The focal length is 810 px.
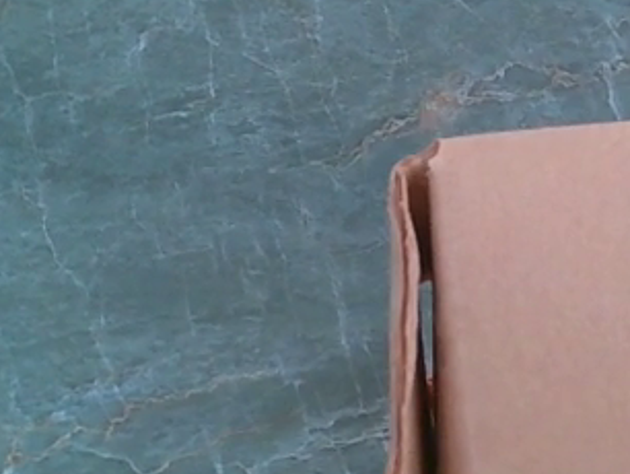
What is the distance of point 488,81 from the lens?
0.236 m

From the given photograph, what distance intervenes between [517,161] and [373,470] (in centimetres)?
15.8

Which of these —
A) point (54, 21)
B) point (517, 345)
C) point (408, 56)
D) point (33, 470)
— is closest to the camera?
point (517, 345)

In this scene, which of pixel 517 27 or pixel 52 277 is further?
pixel 517 27

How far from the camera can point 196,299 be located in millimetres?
202

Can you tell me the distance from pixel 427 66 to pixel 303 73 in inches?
1.46

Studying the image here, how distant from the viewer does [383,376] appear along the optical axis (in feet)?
0.689

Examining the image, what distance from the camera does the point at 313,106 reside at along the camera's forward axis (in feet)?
0.720

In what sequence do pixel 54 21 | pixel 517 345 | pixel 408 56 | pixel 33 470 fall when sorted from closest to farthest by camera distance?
pixel 517 345 < pixel 33 470 < pixel 54 21 < pixel 408 56

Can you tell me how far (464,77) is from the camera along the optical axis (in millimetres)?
234

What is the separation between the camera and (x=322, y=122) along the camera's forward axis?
219mm

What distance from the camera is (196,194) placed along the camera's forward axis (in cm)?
20.7

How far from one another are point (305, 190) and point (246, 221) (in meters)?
0.018

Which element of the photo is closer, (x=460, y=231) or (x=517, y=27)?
(x=460, y=231)

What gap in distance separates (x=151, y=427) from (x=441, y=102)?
117 millimetres

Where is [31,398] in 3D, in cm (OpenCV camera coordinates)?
(-6.1, 3.6, 18.8)

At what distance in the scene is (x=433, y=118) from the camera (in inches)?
9.00

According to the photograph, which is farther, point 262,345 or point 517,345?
point 262,345

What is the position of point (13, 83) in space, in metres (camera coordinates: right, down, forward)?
(-0.069, -0.035, 0.200)

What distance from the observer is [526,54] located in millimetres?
242

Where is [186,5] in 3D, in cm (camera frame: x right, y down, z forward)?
(-3.2, -5.9, 21.5)

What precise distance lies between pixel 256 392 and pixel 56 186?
6.7 cm
